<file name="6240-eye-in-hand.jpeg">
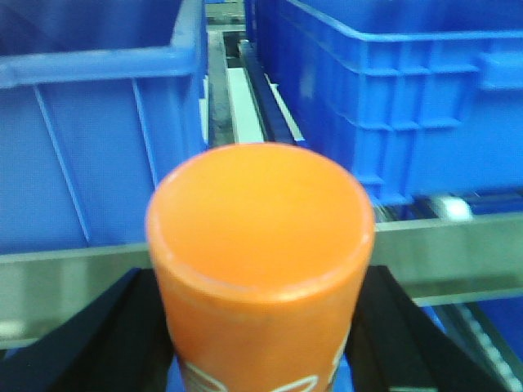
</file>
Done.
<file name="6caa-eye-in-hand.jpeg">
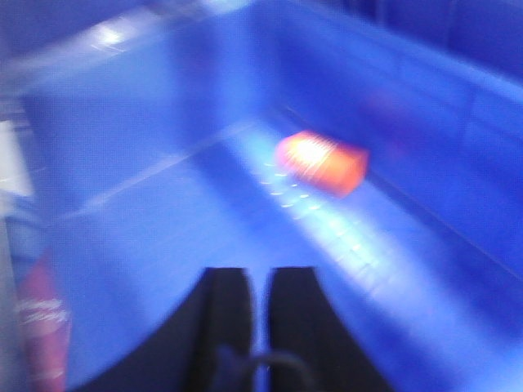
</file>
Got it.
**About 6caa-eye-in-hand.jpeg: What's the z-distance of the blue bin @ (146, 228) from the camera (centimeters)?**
44.6cm.

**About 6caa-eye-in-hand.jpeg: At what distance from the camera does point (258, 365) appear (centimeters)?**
About 7.6cm from the camera.

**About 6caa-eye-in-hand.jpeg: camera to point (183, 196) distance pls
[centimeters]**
Somewhere near 47.0cm.

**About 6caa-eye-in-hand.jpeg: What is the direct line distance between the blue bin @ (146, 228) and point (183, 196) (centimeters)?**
Close to 5.6cm.

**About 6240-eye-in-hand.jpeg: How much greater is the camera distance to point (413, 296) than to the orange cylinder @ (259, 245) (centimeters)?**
About 30.2cm.

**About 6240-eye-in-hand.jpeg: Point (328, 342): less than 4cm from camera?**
no

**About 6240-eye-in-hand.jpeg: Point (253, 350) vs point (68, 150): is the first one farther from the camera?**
no

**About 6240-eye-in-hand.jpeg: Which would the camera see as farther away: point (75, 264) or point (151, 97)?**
Point (75, 264) is farther.

